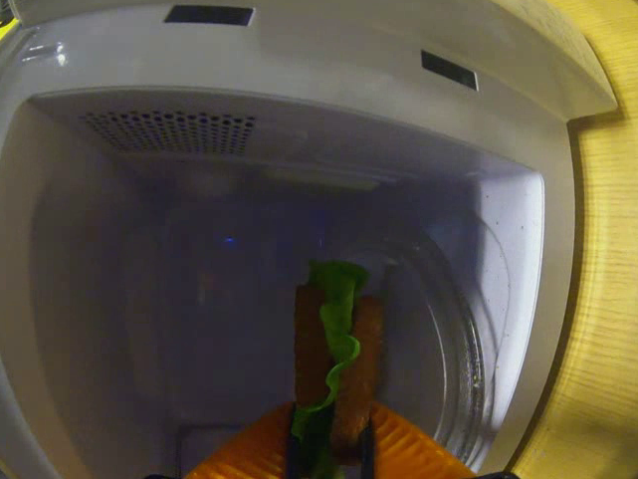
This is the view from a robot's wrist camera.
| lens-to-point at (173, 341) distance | 255 millimetres |
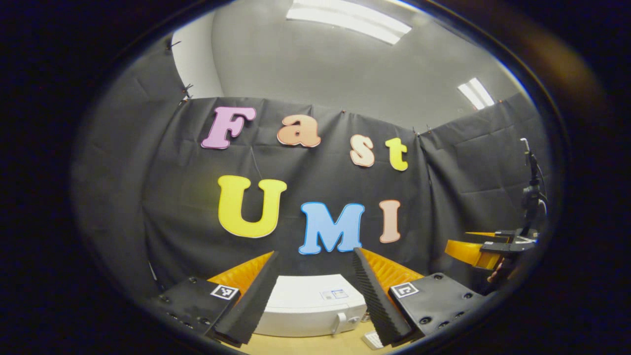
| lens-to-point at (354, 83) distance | 1842 millimetres |
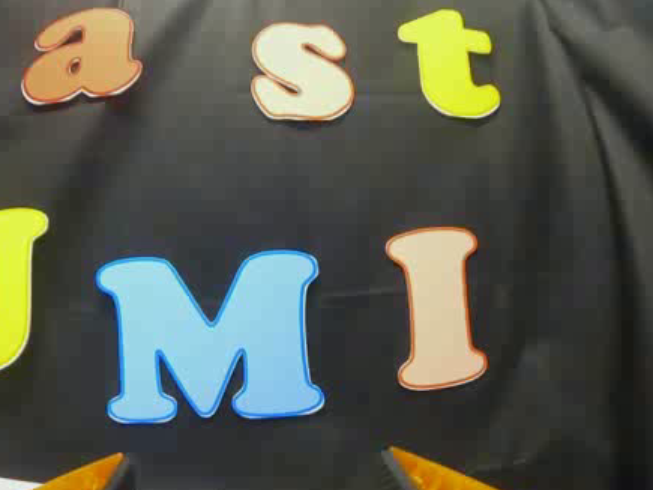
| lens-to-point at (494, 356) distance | 819 millimetres |
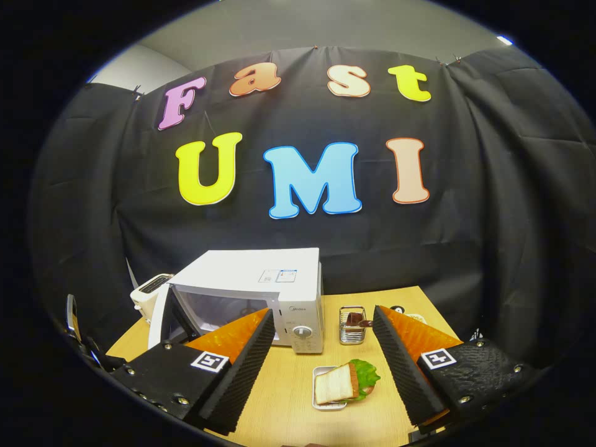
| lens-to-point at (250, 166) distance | 733 millimetres |
